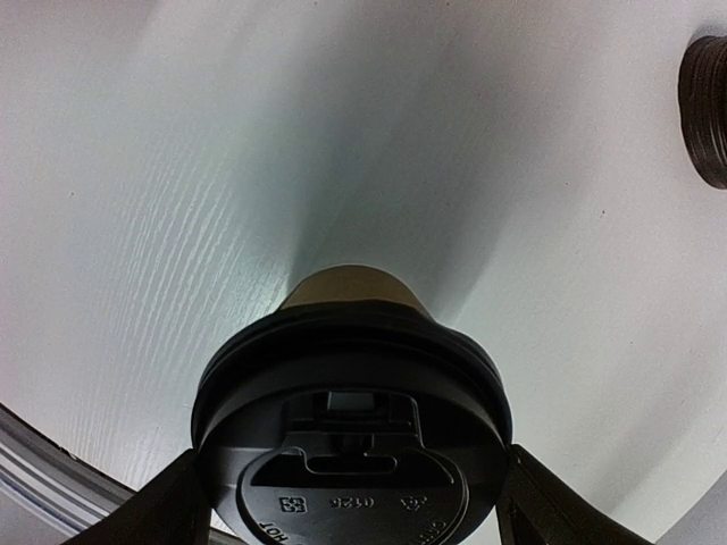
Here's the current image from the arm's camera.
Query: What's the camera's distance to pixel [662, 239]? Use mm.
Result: Around 169 mm.
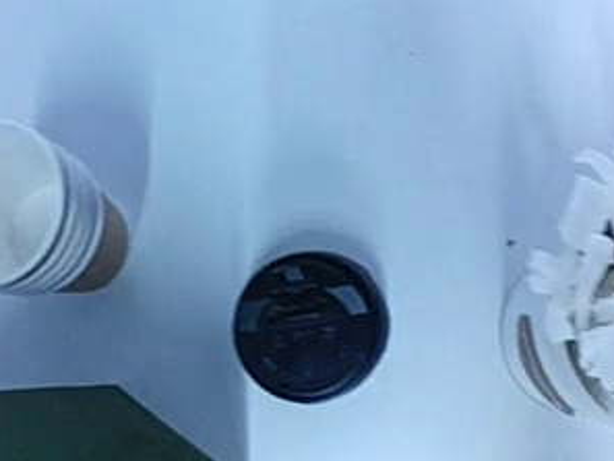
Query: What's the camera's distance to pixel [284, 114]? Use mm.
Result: Around 476 mm.
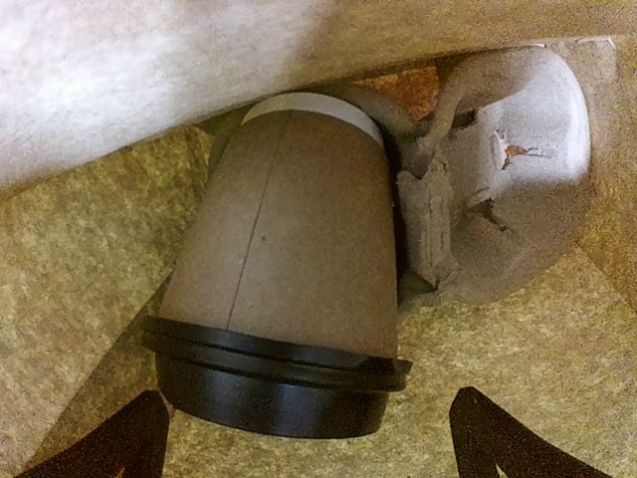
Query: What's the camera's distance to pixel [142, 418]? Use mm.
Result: Around 79 mm.
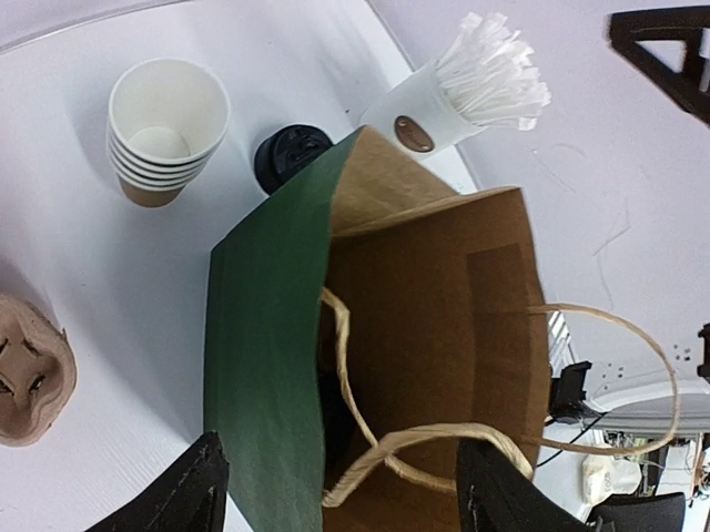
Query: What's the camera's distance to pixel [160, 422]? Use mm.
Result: Around 302 mm.
